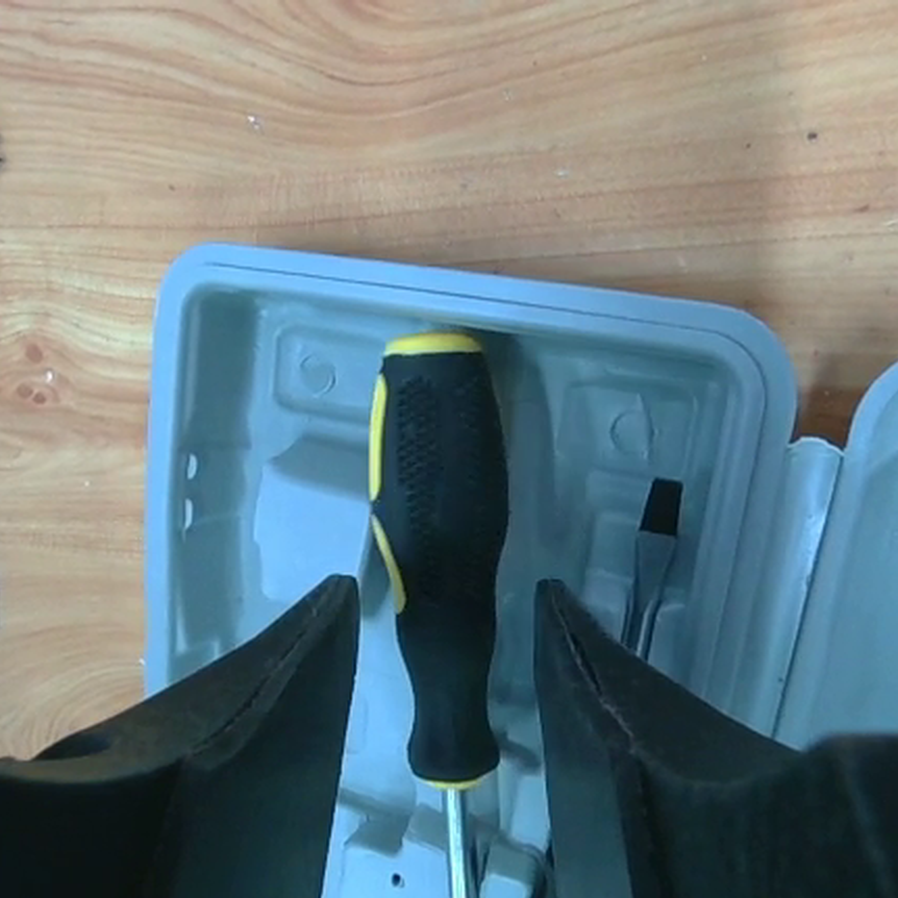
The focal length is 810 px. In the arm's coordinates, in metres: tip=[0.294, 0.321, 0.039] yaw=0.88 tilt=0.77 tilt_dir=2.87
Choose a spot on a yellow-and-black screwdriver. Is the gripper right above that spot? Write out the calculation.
Yellow-and-black screwdriver: at (436, 436)
Where the gripper would land: (444, 600)
Offset right in the image: about 0.002 m
Offset up in the image: about 0.031 m
Image right, in the arm's axes = (cos(yaw), sin(yaw)) = (cos(0.88), sin(0.88)) = (0.637, 0.771)
Image up, in the arm's axes = (-sin(yaw), cos(yaw)) = (-0.771, 0.637)
Move = offset right * image right + offset up * image up = 0.002 * (0.637, 0.771) + 0.031 * (-0.771, 0.637) = (-0.023, 0.021) m
Goal = tip + move = (0.294, 0.321) + (-0.023, 0.021) = (0.271, 0.342) m
Distance to move = sqrt((-0.023)^2 + 0.021^2) = 0.031 m
Lined up (within 0.02 m)? 0.031 >= 0.02, so no
